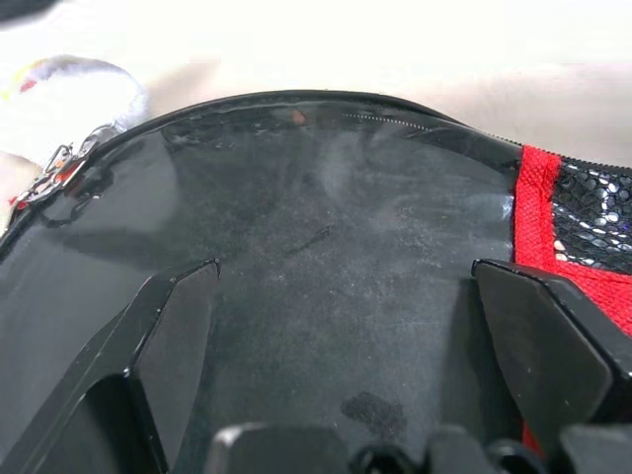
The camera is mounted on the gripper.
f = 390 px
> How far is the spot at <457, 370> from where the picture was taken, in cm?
9
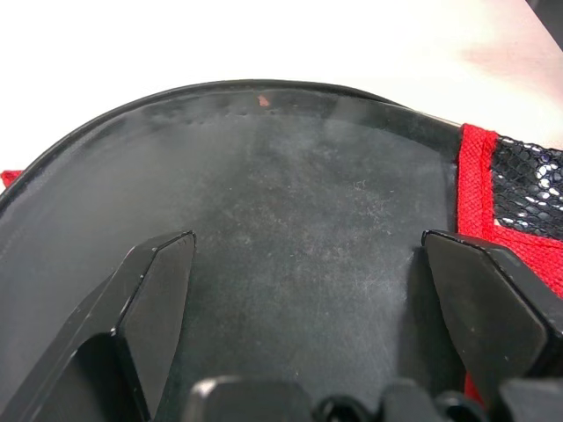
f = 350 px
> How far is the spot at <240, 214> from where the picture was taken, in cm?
12
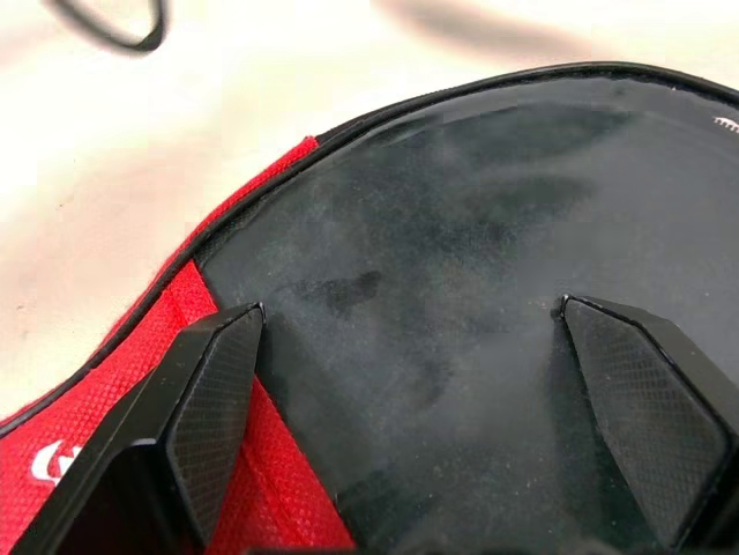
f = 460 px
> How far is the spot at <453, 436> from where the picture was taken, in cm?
9
